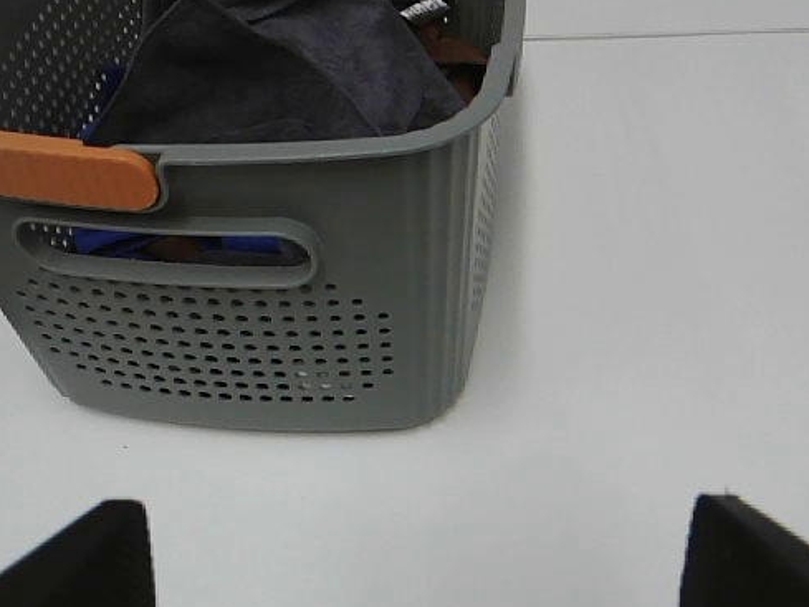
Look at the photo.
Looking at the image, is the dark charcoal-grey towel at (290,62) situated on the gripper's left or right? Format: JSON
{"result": "left"}
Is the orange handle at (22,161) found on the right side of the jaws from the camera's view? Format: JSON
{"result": false}
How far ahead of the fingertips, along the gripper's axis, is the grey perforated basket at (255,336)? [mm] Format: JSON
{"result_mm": 245}
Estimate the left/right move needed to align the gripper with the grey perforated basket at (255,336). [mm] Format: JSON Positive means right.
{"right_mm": -70}
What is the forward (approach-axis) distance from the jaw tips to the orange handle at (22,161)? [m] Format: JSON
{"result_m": 0.195}
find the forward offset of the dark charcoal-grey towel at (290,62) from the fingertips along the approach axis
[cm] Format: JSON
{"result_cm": 38.7}
